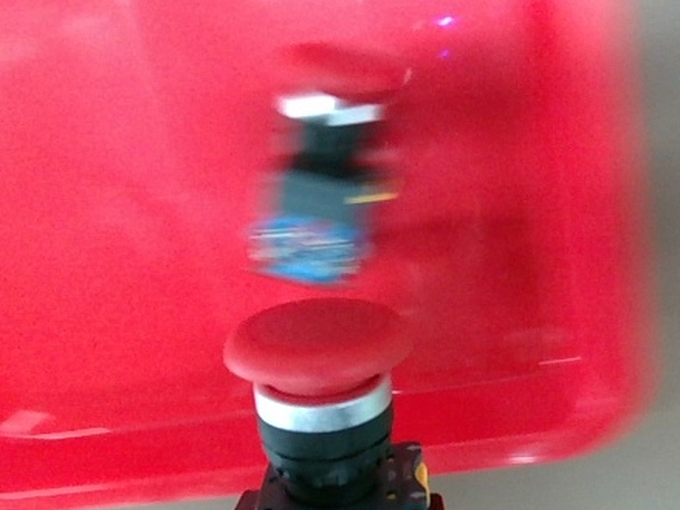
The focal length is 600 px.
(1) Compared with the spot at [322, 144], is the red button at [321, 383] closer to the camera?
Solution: yes
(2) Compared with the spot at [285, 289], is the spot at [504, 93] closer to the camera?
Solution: yes
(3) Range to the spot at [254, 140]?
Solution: 23.1 cm
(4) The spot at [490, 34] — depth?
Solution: 20.2 cm
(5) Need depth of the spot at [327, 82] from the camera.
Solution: 21.9 cm
